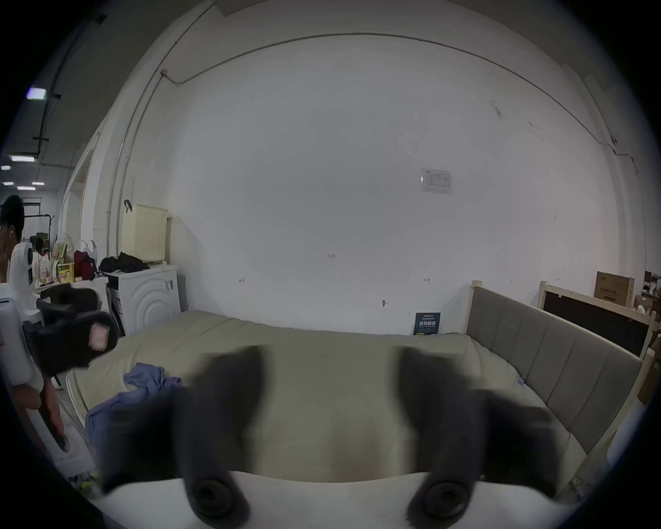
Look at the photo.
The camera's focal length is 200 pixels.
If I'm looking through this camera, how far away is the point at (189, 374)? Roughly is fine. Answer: Roughly 0.57 m.
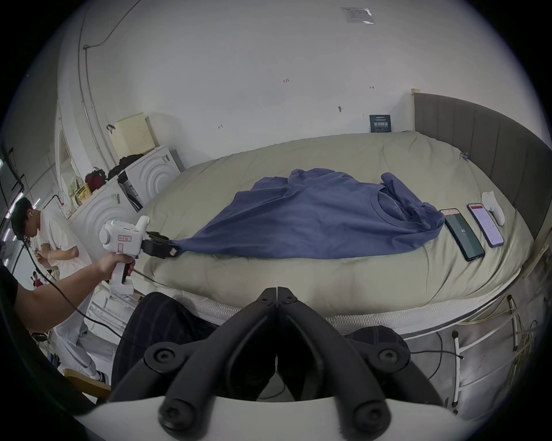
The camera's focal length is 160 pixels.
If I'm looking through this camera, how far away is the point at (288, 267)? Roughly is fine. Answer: Roughly 0.31 m.
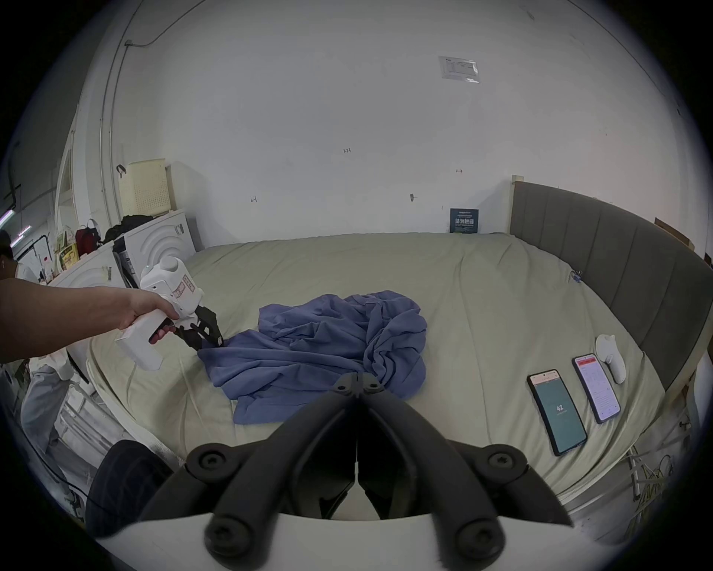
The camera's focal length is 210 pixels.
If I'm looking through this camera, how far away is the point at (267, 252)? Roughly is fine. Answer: Roughly 0.99 m.
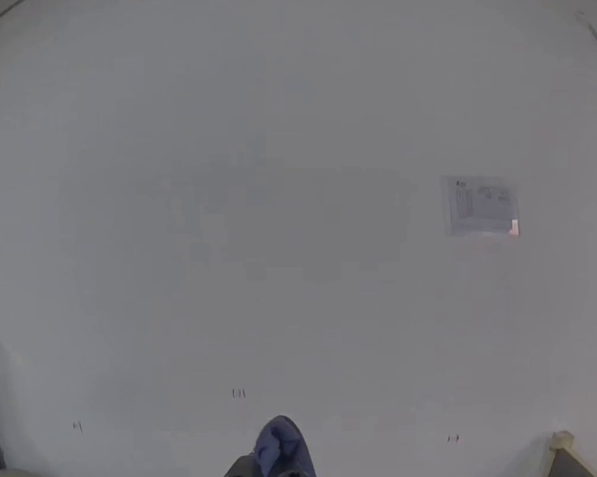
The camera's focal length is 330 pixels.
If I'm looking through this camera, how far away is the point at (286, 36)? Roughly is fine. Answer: Roughly 0.98 m.
